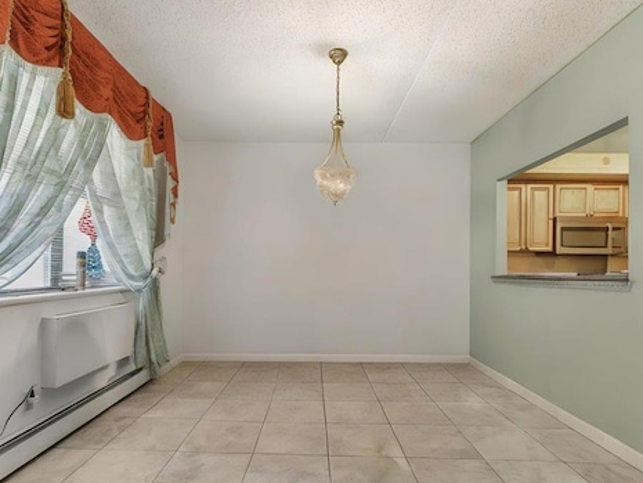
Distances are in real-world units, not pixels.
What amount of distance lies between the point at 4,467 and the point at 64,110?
1835 millimetres

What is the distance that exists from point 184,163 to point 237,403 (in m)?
2.83

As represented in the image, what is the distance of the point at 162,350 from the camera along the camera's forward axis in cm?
353

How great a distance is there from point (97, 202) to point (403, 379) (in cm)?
309

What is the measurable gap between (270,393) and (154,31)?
283 cm

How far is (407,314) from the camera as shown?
4557 millimetres

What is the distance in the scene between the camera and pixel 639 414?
214 cm

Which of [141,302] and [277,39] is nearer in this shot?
[277,39]

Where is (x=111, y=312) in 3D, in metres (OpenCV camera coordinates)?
(-1.56, 0.52, 2.80)

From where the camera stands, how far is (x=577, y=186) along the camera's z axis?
523 cm

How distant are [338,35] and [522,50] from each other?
4.09ft

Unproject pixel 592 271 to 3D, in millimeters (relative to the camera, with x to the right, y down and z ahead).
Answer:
(3636, 420, 5350)

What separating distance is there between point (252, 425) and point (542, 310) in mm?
2373

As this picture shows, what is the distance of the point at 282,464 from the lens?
2073 mm

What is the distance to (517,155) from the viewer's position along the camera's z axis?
356 centimetres

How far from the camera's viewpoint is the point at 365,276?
15.0ft

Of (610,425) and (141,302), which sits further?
(141,302)

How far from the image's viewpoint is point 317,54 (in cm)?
274

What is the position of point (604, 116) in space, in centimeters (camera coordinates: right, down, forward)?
(174, -76, 249)

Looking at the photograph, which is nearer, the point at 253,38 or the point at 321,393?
the point at 253,38

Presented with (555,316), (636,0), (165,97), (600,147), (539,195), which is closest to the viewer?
(636,0)

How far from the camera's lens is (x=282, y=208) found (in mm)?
4588

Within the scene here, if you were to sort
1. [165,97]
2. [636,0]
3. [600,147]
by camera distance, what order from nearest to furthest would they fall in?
[636,0] < [165,97] < [600,147]
